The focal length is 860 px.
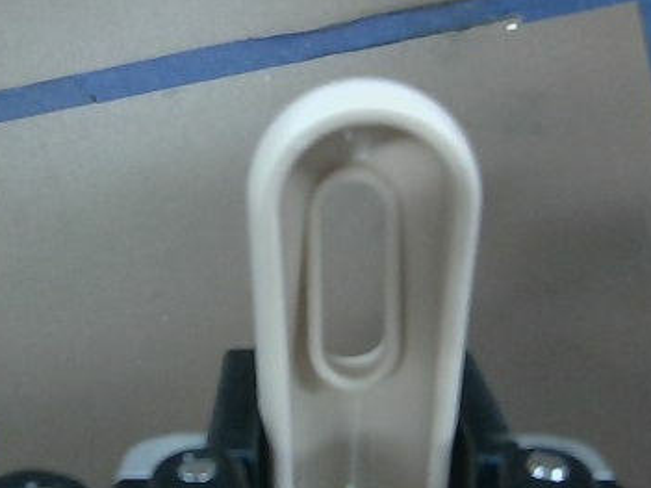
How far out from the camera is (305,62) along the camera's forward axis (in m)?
0.25

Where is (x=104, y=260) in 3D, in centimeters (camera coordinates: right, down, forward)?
(-6.9, 0.5, 26.4)

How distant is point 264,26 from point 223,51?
0.01 metres

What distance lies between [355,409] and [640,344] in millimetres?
130

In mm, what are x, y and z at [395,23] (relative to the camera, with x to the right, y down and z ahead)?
(20, -64, 247)

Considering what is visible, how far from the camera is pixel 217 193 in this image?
0.849 ft

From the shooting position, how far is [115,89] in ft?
0.84

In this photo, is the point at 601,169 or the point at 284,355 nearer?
the point at 284,355

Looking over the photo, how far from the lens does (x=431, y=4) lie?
24.7cm

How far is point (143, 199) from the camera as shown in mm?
261

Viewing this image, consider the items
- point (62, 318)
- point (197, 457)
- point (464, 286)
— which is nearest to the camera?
point (197, 457)

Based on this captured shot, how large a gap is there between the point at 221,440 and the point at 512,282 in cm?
15.0

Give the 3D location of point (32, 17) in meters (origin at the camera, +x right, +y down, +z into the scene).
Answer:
(-0.090, -0.070, 0.258)

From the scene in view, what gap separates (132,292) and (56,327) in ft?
0.09

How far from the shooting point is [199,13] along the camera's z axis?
0.25m

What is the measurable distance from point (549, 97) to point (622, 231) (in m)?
0.04

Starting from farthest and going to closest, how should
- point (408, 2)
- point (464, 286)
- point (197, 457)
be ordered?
point (408, 2) > point (464, 286) > point (197, 457)

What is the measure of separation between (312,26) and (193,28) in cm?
3.6

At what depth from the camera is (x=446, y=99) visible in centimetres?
24.9

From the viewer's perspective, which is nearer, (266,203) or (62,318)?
(266,203)

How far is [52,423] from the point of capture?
10.69 inches

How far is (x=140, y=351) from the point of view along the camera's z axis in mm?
266
